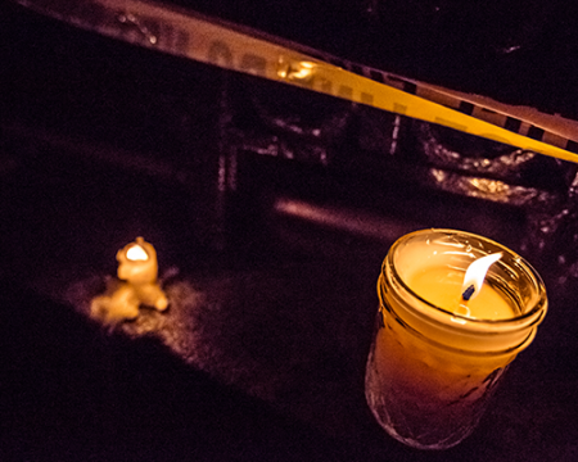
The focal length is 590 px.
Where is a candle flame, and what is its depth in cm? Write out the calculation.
Location: (477, 275)
Edges: (463, 297), (500, 252)
Apparent span = √((500 - 463)² + (297 - 252)²) = 58 px
Real span ≈ 2.8 cm
Distance = focal length · real span / apparent span = 590 · 2.8 / 58 = 28.5 cm
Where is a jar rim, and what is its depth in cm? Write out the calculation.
Location: (461, 318)
Edges: (385, 257), (545, 312)
Apparent span = √((545 - 385)² + (312 - 257)²) = 169 px
Real span ≈ 7.3 cm
Distance = focal length · real span / apparent span = 590 · 7.3 / 169 = 25.5 cm
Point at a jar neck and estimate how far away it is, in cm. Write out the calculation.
Location: (454, 325)
Edges: (380, 300), (527, 345)
Apparent span = √((527 - 380)² + (345 - 300)²) = 154 px
Real span ≈ 6.7 cm
Distance = focal length · real span / apparent span = 590 · 6.7 / 154 = 25.7 cm
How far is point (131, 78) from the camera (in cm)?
41.1
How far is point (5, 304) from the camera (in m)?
0.399
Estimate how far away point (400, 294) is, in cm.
27.2
